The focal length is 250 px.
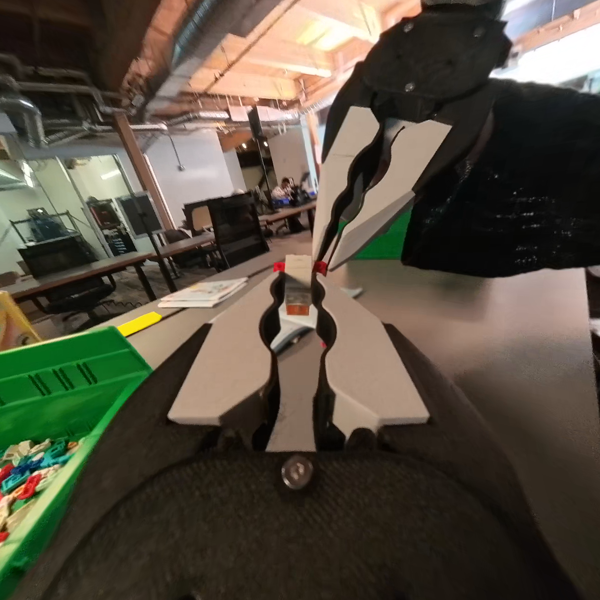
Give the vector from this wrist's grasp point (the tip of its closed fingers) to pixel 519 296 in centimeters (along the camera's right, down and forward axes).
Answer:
(26.9, 1.1, 15.6)

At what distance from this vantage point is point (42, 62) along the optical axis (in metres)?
3.459

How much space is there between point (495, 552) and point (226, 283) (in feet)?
2.105

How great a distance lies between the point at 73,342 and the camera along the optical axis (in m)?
0.228

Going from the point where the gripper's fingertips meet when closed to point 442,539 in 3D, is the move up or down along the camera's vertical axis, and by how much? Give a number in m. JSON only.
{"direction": "down", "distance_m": 0.055}

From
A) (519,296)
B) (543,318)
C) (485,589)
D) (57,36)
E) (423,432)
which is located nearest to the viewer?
(485,589)

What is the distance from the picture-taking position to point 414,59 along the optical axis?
0.487 ft

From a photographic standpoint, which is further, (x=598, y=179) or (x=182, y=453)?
(x=598, y=179)

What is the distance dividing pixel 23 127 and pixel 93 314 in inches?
142.65

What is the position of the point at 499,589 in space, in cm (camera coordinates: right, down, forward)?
(3.0, 4.3, 3.7)

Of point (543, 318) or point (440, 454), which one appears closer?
point (440, 454)

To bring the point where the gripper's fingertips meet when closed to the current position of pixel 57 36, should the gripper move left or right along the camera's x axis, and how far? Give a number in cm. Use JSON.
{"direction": "left", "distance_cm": 319.8}

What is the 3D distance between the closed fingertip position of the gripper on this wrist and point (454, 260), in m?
0.165

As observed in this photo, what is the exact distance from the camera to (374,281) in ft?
1.477

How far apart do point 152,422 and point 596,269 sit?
571 mm

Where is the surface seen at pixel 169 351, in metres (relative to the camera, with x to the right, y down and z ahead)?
(-0.198, 0.078, 0.383)

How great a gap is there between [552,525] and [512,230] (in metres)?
0.197

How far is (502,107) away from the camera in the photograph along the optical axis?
18.1 cm

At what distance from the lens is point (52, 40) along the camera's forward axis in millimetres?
3386

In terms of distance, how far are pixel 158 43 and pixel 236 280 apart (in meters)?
4.851

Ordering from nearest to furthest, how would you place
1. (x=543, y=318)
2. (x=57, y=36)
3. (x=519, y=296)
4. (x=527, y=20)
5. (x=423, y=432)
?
(x=423, y=432)
(x=543, y=318)
(x=519, y=296)
(x=57, y=36)
(x=527, y=20)

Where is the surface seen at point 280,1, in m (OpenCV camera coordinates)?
(-0.192, -2.932, 2.474)

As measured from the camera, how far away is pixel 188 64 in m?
3.157

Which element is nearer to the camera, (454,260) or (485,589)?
(485,589)

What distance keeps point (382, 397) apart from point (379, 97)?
0.580 feet

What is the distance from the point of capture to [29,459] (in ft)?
0.764

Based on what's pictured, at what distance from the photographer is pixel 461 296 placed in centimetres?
33.8
